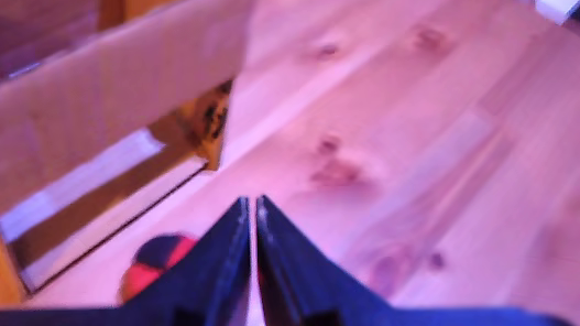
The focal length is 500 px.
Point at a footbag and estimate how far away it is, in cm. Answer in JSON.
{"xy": [154, 264], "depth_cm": 28.7}
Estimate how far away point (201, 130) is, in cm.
34.8
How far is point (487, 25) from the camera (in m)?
0.508
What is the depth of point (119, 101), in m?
0.231
